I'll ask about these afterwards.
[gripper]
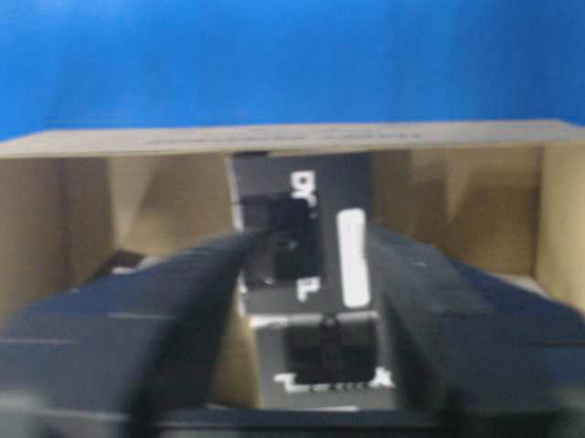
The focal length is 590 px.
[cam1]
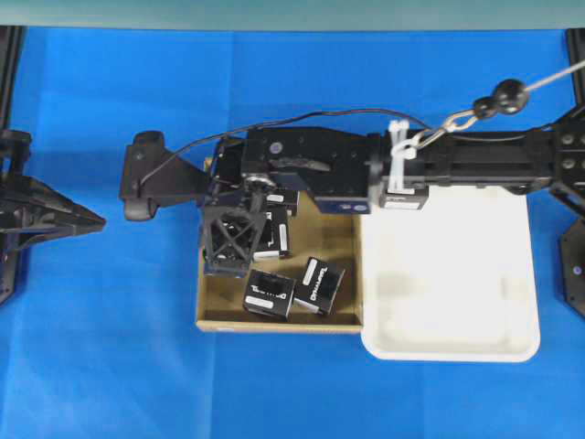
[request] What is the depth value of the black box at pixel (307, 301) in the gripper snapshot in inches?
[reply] 8.2 inches
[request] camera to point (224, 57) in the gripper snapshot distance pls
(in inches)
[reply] 9.5 inches
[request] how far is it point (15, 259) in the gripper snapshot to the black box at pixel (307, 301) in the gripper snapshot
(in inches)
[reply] 4.3 inches
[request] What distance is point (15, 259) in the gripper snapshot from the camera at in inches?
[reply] 8.7 inches
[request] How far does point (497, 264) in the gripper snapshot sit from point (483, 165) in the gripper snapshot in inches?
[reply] 1.7 inches
